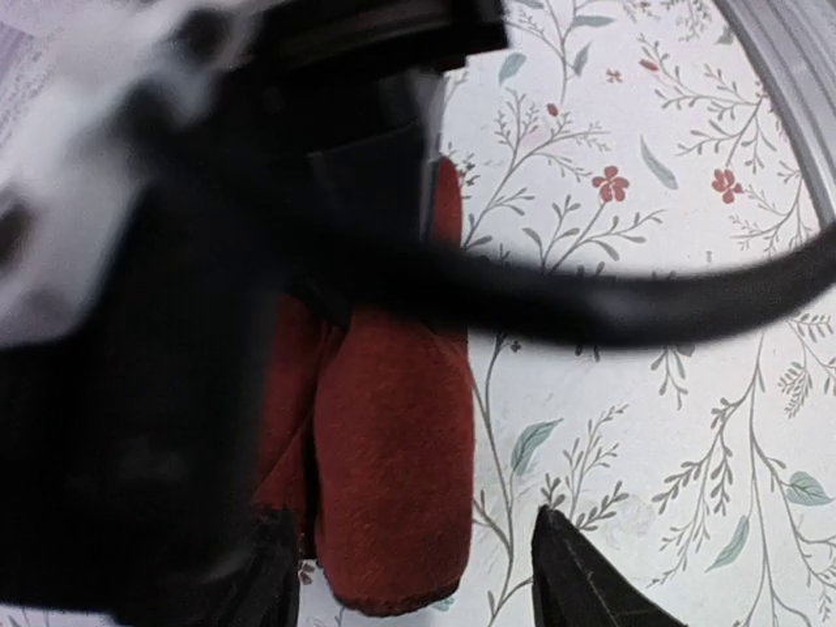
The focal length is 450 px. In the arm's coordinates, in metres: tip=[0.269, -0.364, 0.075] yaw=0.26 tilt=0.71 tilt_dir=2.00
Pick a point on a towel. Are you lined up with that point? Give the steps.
Towel: at (367, 431)
Where the gripper would land if it went straight down: (424, 518)
Offset right in the picture ≈ -0.015 m
Offset up in the picture ≈ 0.024 m
Picture right, in the arm's axes = (cos(yaw), sin(yaw)) = (cos(0.26), sin(0.26)) = (0.966, 0.257)
Picture up, in the arm's axes = (-sin(yaw), cos(yaw)) = (-0.257, 0.966)
Move = offset right × picture right + offset up × picture up = -0.015 × (0.966, 0.257) + 0.024 × (-0.257, 0.966) = (-0.021, 0.019) m
Target = tip + move = (0.269, -0.364) + (-0.021, 0.019) = (0.248, -0.345) m
Length of the move = √((-0.021)² + 0.019²) = 0.028 m
Lined up (within 0.02 m)? 0.028 ≥ 0.02, so no
